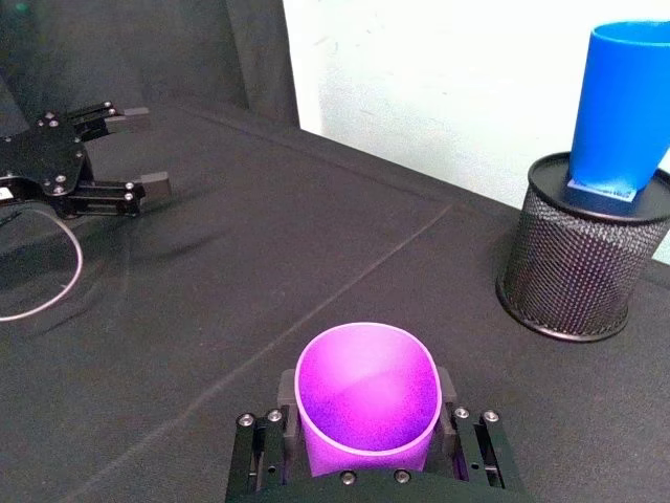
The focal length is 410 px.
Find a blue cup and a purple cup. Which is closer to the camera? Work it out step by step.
Blue cup: at (622, 131), depth: about 21.9 cm
Purple cup: at (369, 393), depth: about 17.3 cm
Depths: 17.3 < 21.9
Answer: purple cup
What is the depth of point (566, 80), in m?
0.557
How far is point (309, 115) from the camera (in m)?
1.019
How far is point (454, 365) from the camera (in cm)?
26.7
